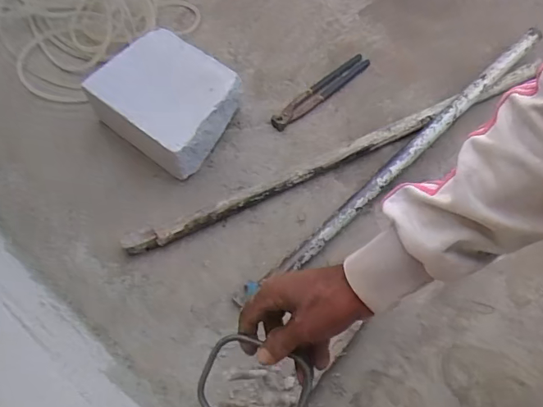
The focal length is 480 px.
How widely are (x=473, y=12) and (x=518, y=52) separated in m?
0.20

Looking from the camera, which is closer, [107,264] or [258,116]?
[107,264]

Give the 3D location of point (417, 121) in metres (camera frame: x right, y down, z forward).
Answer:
(0.270, -0.153, 0.885)

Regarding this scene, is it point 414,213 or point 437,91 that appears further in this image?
point 437,91

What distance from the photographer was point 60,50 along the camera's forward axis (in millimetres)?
1016

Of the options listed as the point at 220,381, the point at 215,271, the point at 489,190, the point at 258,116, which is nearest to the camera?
the point at 489,190

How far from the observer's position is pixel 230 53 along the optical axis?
1012 mm

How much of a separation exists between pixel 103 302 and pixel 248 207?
11.27 inches

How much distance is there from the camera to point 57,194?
2.838 feet

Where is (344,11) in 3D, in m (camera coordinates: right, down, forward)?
(0.162, -0.422, 1.051)

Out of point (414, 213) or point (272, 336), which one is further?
point (272, 336)

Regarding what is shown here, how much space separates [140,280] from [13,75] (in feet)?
1.75

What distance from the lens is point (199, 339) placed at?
29.33 inches

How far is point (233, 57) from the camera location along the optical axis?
1008mm

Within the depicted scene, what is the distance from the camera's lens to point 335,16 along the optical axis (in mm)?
1038

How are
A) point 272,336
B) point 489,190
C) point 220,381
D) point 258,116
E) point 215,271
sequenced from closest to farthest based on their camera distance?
point 489,190 → point 272,336 → point 220,381 → point 215,271 → point 258,116

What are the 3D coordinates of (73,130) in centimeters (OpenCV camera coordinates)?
(-38.6, -14.1, 92.9)

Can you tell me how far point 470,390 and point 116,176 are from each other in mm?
704

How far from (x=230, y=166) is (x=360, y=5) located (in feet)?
1.62

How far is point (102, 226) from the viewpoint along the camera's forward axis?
850mm

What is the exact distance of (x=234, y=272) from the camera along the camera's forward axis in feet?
2.59

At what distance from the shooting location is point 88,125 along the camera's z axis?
93.4cm

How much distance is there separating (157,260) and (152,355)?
0.15 m
